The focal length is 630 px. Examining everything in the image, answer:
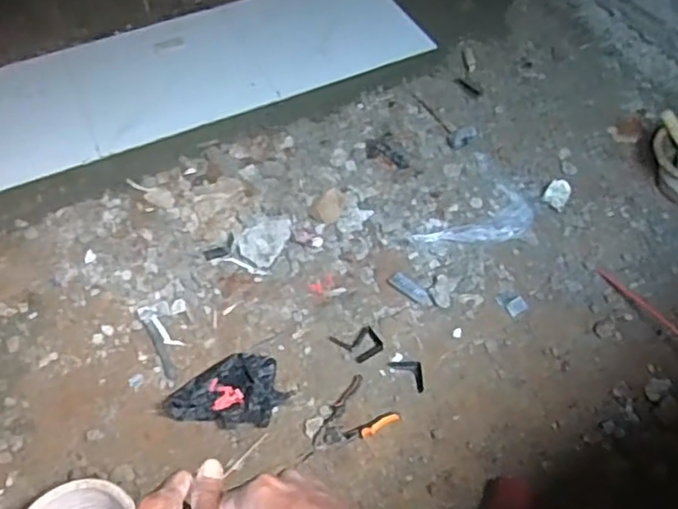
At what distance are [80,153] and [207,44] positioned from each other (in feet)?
1.901

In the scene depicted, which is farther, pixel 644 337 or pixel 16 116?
pixel 16 116

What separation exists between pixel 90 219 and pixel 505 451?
1255mm

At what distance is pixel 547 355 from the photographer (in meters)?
1.539

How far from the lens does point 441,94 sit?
205.2 cm

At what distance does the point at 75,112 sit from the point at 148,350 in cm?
88.7

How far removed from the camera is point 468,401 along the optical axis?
148.4 centimetres

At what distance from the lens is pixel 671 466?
1.315m

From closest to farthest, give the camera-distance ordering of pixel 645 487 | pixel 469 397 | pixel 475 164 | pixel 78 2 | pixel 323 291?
pixel 645 487, pixel 469 397, pixel 323 291, pixel 475 164, pixel 78 2

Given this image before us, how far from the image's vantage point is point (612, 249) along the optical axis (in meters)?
1.708

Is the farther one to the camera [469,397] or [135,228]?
[135,228]

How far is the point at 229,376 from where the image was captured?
149.8 centimetres

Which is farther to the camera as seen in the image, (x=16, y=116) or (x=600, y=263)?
(x=16, y=116)

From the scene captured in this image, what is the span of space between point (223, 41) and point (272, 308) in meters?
1.037

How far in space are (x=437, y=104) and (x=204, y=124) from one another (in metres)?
0.741

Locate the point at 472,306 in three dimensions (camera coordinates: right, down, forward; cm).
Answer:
(34.2, 13.4, 162.2)

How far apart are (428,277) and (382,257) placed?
133 millimetres

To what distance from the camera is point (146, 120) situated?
1951 mm

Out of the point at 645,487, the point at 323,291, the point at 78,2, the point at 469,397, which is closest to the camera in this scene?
the point at 645,487

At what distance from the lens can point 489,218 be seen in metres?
1.781

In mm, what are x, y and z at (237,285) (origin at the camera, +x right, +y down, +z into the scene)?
(-269, 82, 1678)

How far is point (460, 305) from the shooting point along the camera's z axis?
1.621m

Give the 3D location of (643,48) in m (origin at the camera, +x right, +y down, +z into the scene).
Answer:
(1.007, -0.684, 2.095)
